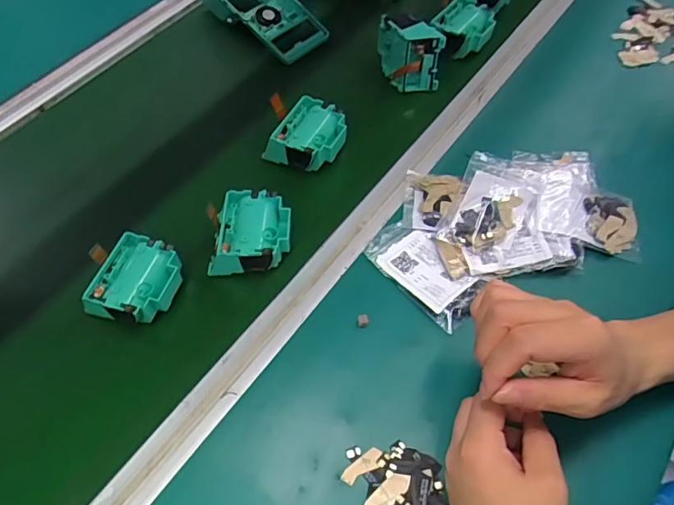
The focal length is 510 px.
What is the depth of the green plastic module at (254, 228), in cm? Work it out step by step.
Opposite edges: (249, 189), (249, 272)
Actual size ≈ 8.0 cm
Size in pixels = 272 - 189 = 83 px
Depth = focal length × actual size / size in pixels = 510 × 8.0 / 83 = 49.2 cm
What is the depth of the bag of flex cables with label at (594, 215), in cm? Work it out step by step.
Opposite edges: (540, 197), (637, 233)
Actual size ≈ 10.2 cm
Size in pixels = √((637 - 540)² + (233 - 197)²) = 103 px
Depth = focal length × actual size / size in pixels = 510 × 10.2 / 103 = 50.5 cm
